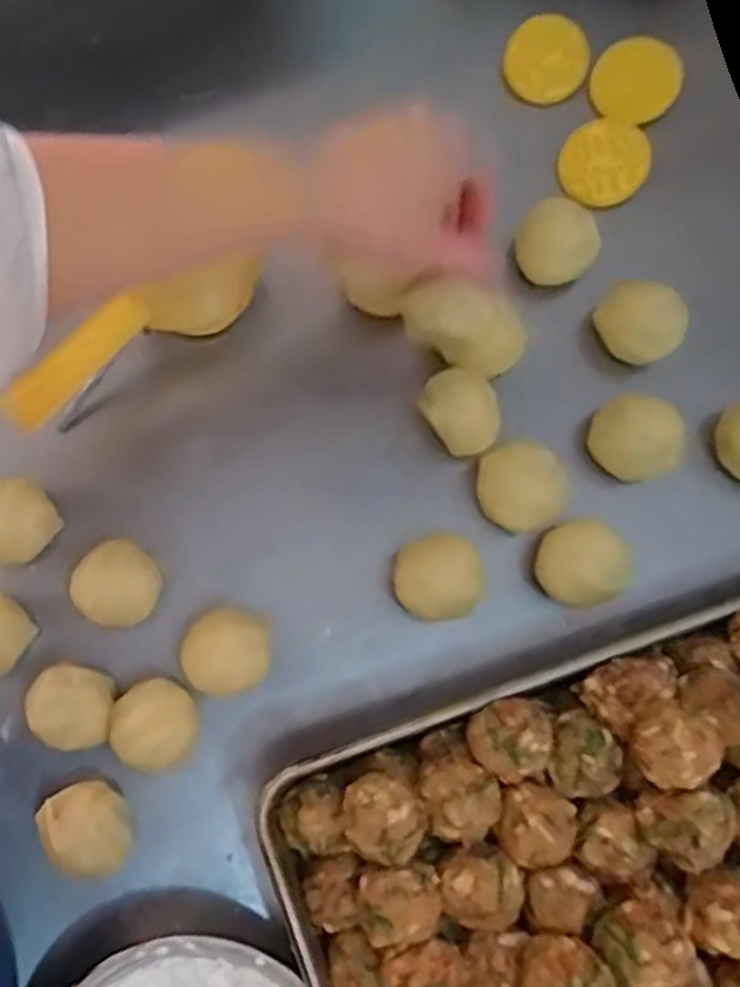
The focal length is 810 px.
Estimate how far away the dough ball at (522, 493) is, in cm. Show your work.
Edges: (474, 487), (569, 487)
True size ≈ 6.2 cm
Size in pixels = 569 - 474 = 95 px
Distance = focal length × true size / size in pixels = 810 × 6.2 / 95 = 52.9 cm
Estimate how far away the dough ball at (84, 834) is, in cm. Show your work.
Edges: (36, 825), (133, 825)
True size ≈ 6.0 cm
Size in pixels = 133 - 36 = 97 px
Distance = focal length × true size / size in pixels = 810 × 6.0 / 97 = 50.1 cm
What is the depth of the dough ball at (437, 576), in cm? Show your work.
Edges: (390, 576), (484, 576)
True size ≈ 6.1 cm
Size in pixels = 484 - 390 = 94 px
Distance = focal length × true size / size in pixels = 810 × 6.1 / 94 = 52.6 cm
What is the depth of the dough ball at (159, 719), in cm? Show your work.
Edges: (154, 677), (154, 772)
True size ≈ 5.9 cm
Size in pixels = 772 - 677 = 95 px
Distance = focal length × true size / size in pixels = 810 × 5.9 / 95 = 50.3 cm
